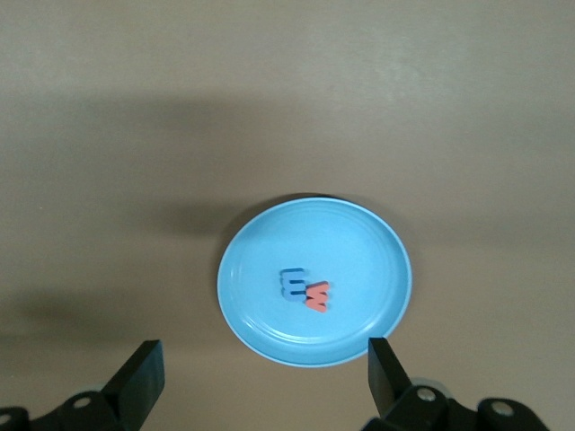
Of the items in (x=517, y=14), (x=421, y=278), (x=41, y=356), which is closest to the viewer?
(x=517, y=14)

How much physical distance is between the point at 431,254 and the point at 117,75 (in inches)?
13.89

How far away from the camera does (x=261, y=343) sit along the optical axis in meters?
0.383

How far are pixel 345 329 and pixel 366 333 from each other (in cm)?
2.3

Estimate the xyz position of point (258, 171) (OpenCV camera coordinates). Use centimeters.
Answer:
(-3.0, -4.4, 33.8)

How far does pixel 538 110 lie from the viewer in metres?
0.319

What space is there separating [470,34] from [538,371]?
0.395 metres

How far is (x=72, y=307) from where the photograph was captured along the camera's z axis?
1.273ft

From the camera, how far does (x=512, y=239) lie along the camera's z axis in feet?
1.187

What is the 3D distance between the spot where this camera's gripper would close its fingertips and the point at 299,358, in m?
0.247

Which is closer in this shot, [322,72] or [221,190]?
[322,72]

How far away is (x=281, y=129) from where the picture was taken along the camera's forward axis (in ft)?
1.066

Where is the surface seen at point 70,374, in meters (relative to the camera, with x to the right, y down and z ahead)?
(-0.267, 0.193, 0.420)

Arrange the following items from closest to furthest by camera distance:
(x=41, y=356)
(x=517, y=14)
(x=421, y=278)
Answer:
(x=517, y=14) < (x=421, y=278) < (x=41, y=356)

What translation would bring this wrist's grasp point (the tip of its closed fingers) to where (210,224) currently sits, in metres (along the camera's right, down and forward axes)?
(-0.070, -0.052, 0.192)

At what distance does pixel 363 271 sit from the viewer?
369 millimetres

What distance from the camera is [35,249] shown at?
36.4 centimetres

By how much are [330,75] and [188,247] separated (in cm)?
22.0

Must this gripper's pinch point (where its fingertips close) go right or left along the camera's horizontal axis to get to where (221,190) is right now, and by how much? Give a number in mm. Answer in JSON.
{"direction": "left", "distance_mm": 56}

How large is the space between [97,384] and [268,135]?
37.1cm

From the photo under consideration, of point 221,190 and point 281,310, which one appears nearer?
point 221,190

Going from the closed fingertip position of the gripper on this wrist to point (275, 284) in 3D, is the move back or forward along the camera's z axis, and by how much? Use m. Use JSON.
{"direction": "forward", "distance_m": 0.209}

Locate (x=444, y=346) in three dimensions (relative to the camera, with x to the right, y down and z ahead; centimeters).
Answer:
(18.2, 15.3, 40.7)

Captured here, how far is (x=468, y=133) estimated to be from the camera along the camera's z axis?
32.6 cm

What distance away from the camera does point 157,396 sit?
0.143 meters

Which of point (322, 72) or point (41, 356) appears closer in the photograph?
point (322, 72)
